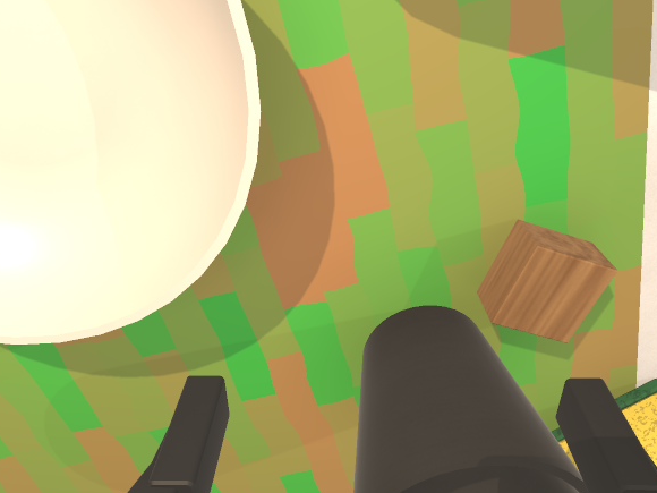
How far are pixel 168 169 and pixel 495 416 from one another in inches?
4.88

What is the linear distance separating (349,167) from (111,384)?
13.8 centimetres

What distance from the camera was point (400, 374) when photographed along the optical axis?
18.3 cm

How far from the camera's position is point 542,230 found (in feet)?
0.649

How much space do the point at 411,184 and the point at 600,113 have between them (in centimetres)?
6.6

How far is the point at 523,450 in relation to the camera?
143mm

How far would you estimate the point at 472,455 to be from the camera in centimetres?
14.1

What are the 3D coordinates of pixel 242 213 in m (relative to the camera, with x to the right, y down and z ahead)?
(-0.030, -0.012, 0.196)

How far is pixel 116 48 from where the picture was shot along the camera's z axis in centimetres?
16.5

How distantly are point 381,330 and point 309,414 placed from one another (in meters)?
0.059

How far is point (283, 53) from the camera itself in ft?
0.560

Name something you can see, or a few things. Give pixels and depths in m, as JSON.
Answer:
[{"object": "bowl", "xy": [82, 142], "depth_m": 0.178}, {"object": "block", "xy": [544, 281], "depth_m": 0.189}, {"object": "cup", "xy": [450, 425], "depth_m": 0.152}]

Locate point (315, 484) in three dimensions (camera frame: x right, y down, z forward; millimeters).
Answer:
(-6, 118, 268)

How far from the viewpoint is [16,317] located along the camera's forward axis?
0.575 feet

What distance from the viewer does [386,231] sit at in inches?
7.93
